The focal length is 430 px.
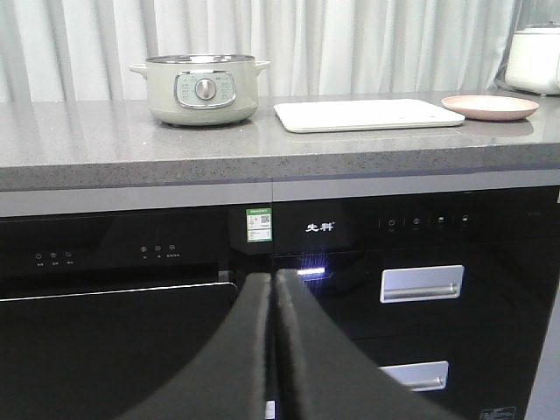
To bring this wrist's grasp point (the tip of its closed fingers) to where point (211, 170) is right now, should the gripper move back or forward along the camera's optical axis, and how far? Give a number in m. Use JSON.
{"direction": "forward", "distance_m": 0.598}

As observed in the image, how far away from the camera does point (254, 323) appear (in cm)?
8.7

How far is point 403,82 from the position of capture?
53.34 inches

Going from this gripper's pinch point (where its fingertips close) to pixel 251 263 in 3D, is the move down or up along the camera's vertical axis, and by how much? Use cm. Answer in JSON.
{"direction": "down", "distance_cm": 10.3}

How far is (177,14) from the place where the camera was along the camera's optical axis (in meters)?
1.22

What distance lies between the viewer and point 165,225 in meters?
0.76

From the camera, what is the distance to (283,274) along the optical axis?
11.0cm

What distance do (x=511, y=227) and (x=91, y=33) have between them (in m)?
1.16

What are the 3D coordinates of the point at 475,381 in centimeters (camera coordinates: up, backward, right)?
(-41.9, -96.7, 45.5)

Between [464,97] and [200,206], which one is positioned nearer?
[200,206]

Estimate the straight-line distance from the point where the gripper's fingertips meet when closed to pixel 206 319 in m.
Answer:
0.75

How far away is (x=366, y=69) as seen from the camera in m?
1.33

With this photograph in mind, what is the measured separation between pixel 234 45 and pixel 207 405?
1.29m

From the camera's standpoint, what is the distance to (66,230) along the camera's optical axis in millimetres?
736

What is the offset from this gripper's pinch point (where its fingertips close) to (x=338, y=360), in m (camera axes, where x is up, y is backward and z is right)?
(0.001, 0.046, 0.011)

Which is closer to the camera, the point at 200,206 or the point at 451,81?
the point at 200,206

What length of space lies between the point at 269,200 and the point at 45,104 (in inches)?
32.34

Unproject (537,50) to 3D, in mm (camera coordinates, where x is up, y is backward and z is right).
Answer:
(388, -1189, 731)

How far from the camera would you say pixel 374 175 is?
2.490 ft

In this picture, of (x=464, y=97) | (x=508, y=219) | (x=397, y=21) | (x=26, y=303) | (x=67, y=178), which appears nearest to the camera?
(x=67, y=178)

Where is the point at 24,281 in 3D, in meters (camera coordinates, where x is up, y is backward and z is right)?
(-0.155, -0.757, -0.426)

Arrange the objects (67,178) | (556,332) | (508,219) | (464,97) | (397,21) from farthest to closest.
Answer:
(397,21), (464,97), (556,332), (508,219), (67,178)

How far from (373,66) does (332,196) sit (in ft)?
2.33

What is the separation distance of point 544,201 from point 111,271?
31.86 inches

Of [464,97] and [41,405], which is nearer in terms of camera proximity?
[41,405]

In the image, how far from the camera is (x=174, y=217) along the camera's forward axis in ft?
2.47

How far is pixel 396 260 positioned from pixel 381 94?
652 mm
